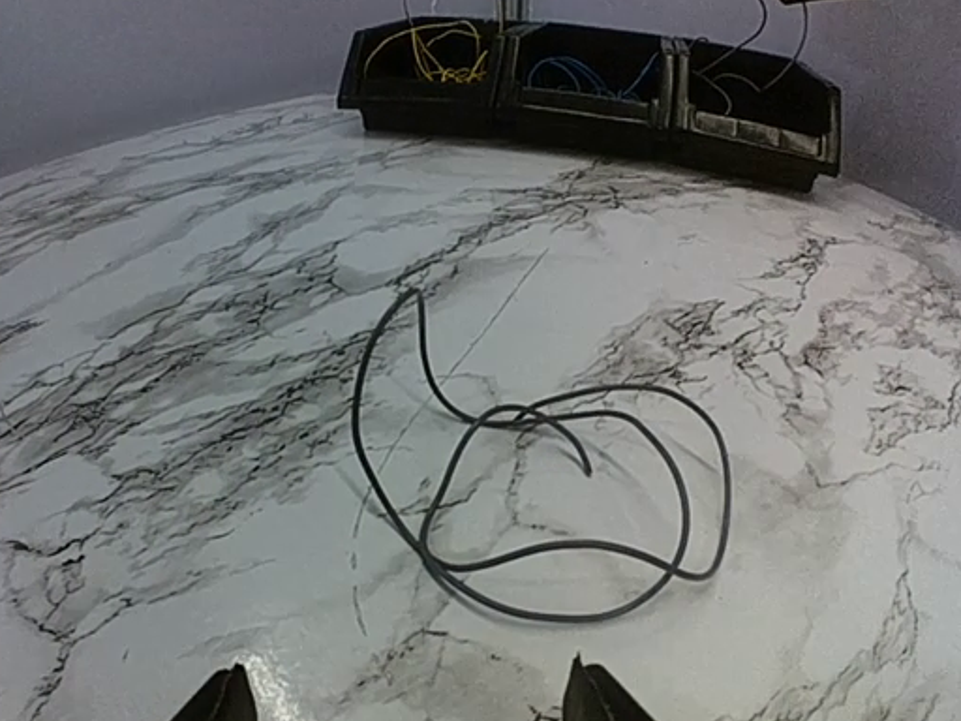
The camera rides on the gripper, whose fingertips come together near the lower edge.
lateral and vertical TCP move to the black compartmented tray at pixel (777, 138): Right: 24.6 cm, up: 8.1 cm.
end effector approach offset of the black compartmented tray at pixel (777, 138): 32.3 cm.
